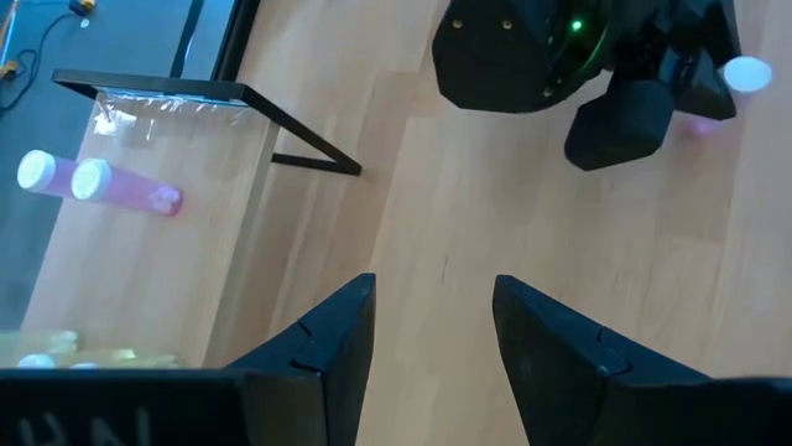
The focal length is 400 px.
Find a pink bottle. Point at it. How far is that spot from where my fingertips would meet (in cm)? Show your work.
Where the fingertips would meet: at (436, 296), depth: about 11.0 cm
Pink bottle: at (103, 183), depth: about 24.2 cm
Forward = object depth - fingertip depth = 24.2 - 11.0 = 13.2 cm
Right of the fingertips: about -19.1 cm
Down from the fingertips: about -4.5 cm
Straight-line distance = sqrt(forward^2 + right^2 + down^2) = sqrt(13.2^2 + (-19.1)^2 + (-4.5)^2) = 23.6 cm
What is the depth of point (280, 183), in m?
0.45
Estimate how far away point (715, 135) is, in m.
0.32
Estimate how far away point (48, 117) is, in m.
2.18
